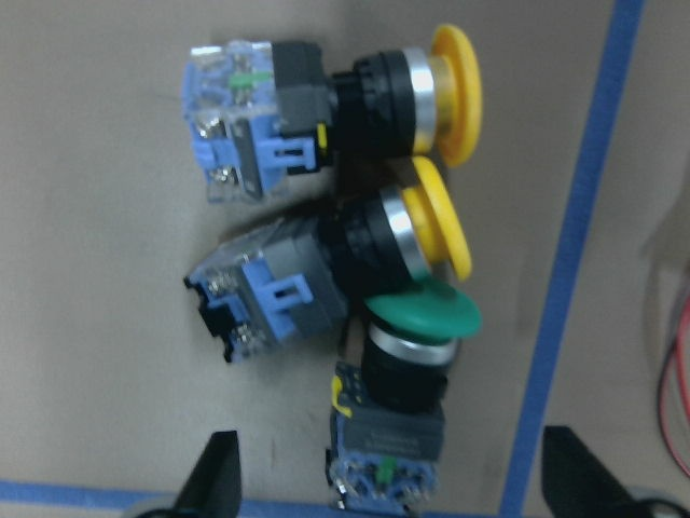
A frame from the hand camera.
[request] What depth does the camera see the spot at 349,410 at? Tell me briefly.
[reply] The spot at 349,410 has a depth from the camera of 0.168 metres.
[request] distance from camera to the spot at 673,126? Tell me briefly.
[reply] Measured from the camera, the spot at 673,126 is 0.173 metres away.
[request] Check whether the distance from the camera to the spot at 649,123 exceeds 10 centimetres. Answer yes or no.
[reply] yes
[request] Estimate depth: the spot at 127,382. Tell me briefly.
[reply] The depth of the spot at 127,382 is 0.194 metres.
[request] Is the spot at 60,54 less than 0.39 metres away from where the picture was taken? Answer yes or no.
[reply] yes
